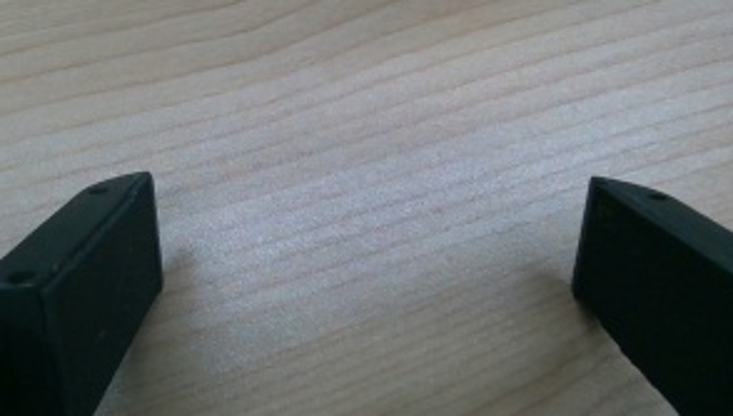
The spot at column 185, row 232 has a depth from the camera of 10 cm.
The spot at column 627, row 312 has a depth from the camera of 8 cm.
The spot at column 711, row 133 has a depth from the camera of 13 cm.
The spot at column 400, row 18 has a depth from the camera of 13 cm.
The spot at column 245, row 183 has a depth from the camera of 11 cm.
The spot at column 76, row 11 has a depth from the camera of 13 cm.
